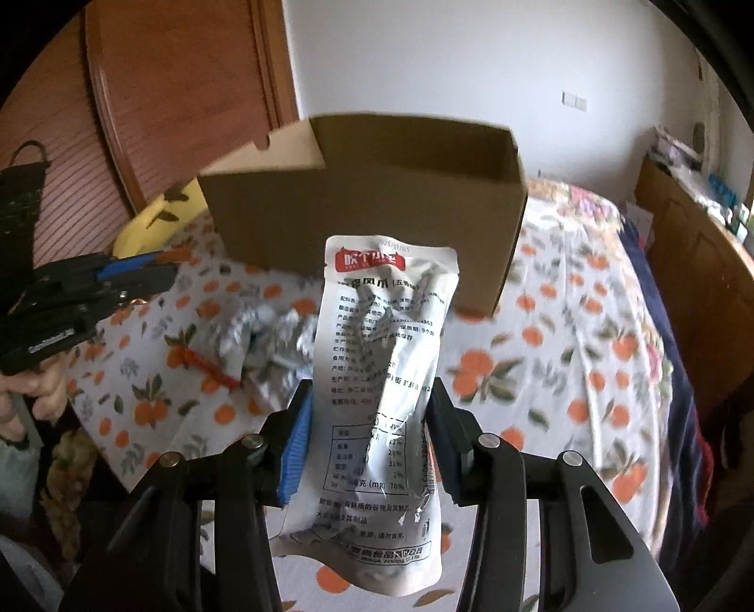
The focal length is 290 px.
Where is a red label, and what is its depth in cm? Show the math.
Location: (347, 260)
Endpoints: (335, 260), (404, 260)
Size in pixels = 404 - 335 = 69 px
Real size ≈ 3.8 cm
Depth = focal length * real size / size in pixels = 290 * 3.8 / 69 = 16.0 cm
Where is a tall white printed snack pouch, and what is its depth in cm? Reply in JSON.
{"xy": [365, 506], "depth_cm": 7.7}
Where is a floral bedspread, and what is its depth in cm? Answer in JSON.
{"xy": [569, 366], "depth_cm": 20.2}
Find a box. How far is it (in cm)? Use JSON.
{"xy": [428, 181], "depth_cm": 17.4}
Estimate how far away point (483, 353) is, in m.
0.22
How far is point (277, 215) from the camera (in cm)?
24.3
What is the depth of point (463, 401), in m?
0.20
